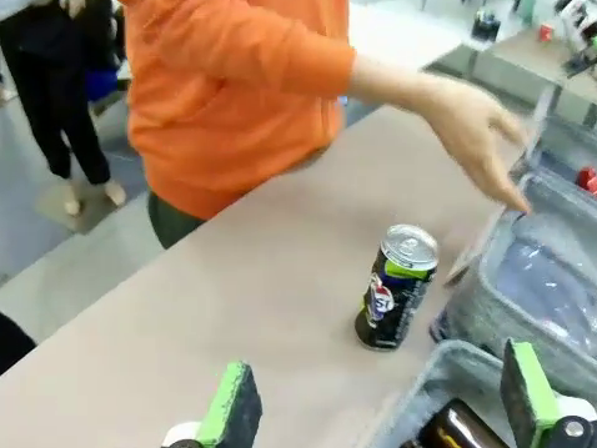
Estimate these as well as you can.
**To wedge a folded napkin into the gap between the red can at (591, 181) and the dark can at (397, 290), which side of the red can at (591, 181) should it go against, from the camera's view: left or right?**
left

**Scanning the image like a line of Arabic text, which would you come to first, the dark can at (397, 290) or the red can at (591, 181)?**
the red can

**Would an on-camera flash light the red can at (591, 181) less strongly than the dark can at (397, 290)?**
yes

